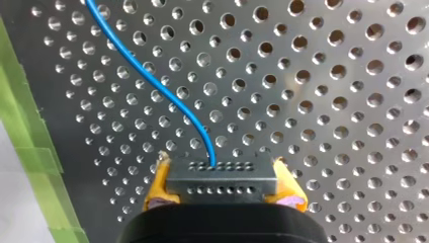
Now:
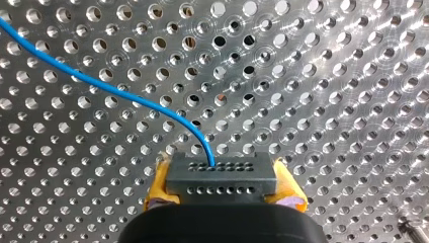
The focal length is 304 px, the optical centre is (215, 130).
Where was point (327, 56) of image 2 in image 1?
out of view
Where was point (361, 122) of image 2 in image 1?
out of view
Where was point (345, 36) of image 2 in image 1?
out of view
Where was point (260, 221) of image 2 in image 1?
on the gripper
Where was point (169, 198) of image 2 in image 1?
moved
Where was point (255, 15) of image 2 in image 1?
out of view
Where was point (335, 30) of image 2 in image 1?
out of view
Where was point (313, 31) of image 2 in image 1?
out of view
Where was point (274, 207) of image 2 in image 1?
on the gripper
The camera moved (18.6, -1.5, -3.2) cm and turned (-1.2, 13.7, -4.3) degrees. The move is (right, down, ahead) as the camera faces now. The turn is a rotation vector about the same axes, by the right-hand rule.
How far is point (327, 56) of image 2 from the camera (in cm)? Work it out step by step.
Same point in image 1: out of view, so can't triangulate
Estimated depth ≈ 20.3 cm
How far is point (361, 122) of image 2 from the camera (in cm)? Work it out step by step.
Same point in image 1: out of view, so can't triangulate
Estimated depth ≈ 22.2 cm
